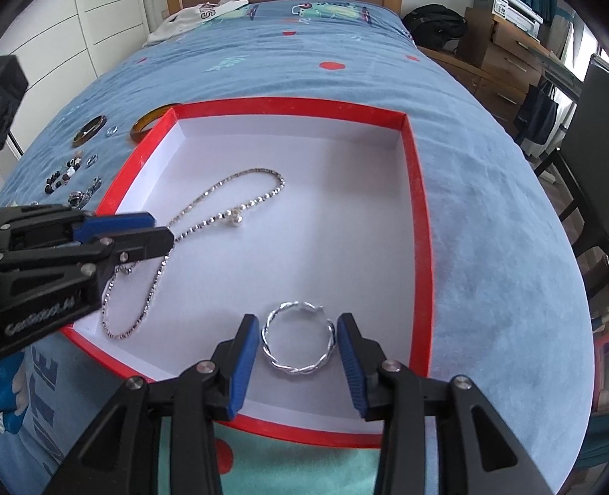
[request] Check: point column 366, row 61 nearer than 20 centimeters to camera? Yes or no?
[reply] no
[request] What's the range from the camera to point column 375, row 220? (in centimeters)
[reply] roughly 15.3 centimeters
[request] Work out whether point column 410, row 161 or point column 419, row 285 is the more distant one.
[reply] point column 410, row 161
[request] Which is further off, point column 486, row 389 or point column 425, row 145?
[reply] point column 425, row 145
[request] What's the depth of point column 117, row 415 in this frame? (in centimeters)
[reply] roughly 4.3 centimeters
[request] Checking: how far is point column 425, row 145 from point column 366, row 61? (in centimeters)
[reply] roughly 30.8 centimeters
